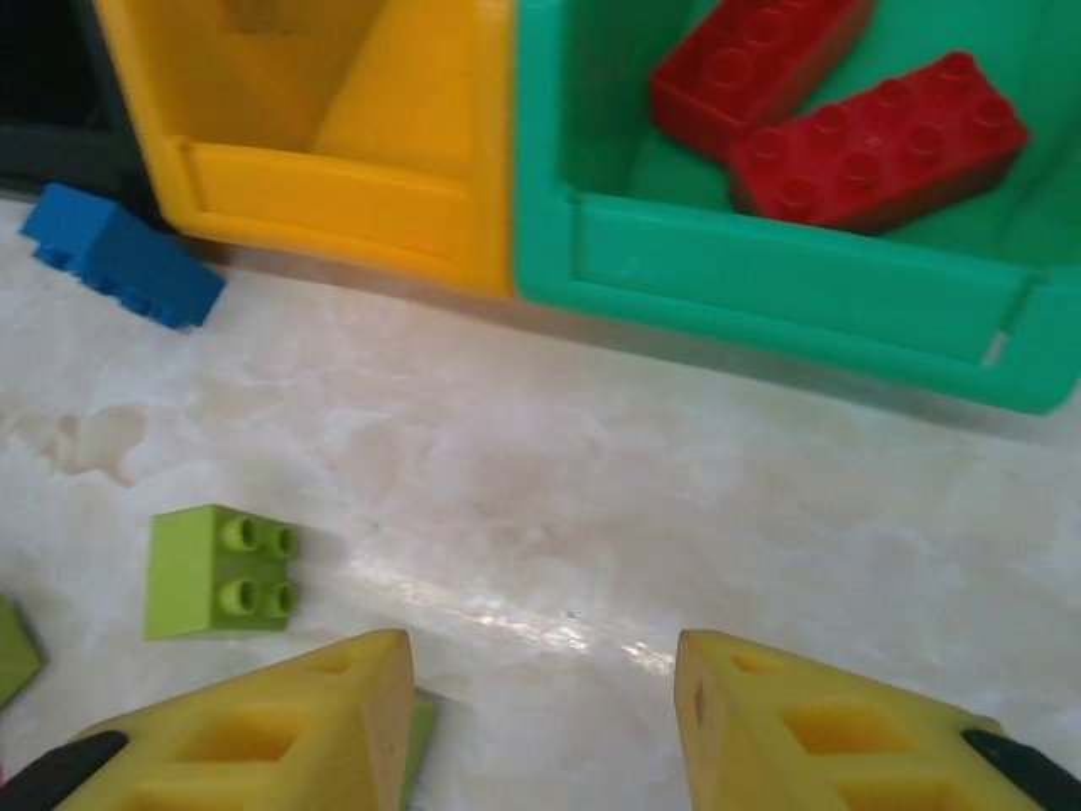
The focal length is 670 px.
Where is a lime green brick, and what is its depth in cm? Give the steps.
Pixel: (220, 558)
Edges: (221, 506), (221, 629)
Apparent span = 629 - 506 = 123 px
Physical span ~ 3.1 cm
Depth = focal length * physical span / apparent span = 670 * 3.1 / 123 = 16.9 cm
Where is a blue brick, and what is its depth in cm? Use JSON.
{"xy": [88, 237], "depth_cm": 19.1}
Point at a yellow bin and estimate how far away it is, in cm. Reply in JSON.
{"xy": [331, 127], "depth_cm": 24.1}
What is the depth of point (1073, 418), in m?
0.154
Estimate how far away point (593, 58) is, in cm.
14.8
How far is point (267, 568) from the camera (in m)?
0.182
